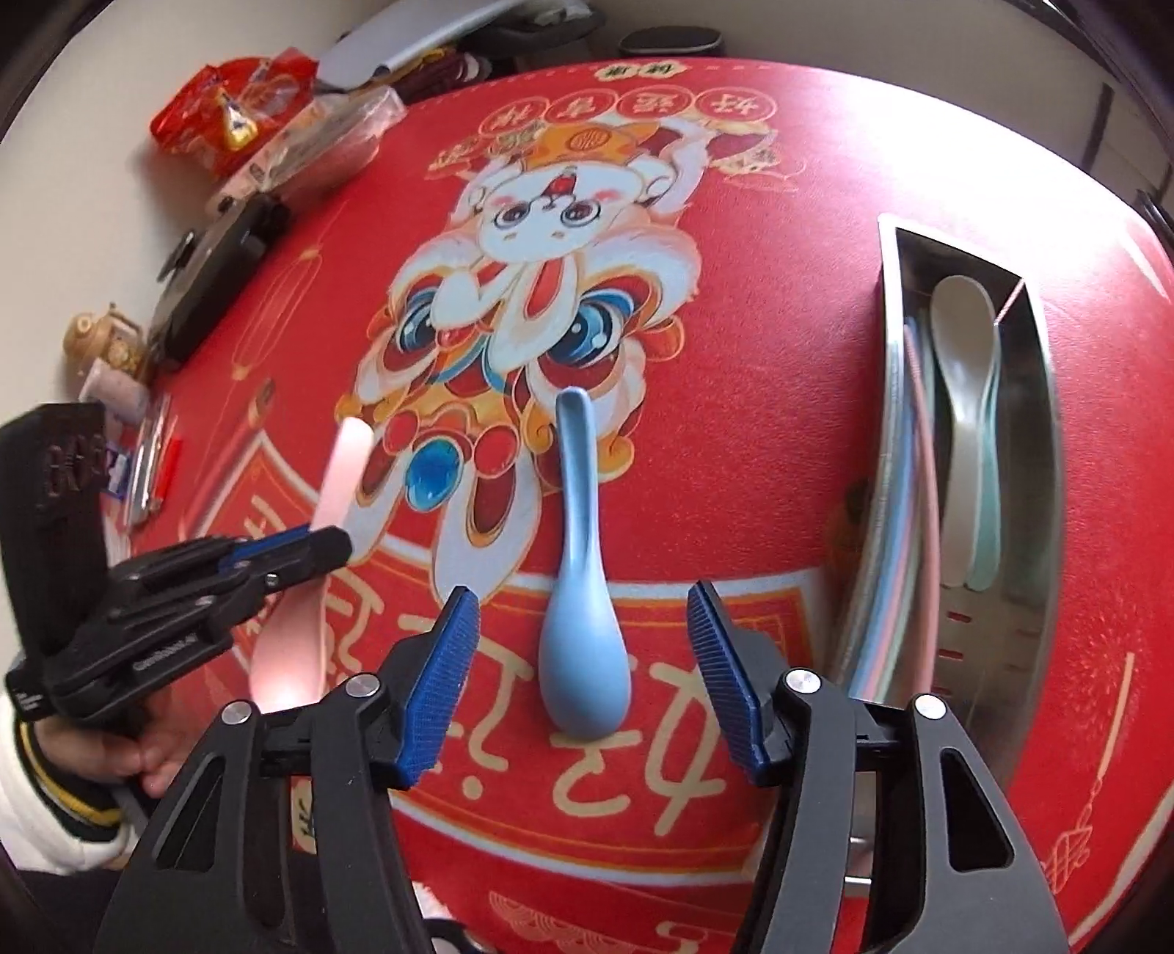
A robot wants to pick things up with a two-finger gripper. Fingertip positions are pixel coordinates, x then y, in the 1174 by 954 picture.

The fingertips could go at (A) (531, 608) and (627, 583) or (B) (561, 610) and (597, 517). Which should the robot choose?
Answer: A

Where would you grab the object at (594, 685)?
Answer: [[532, 571], [629, 555]]

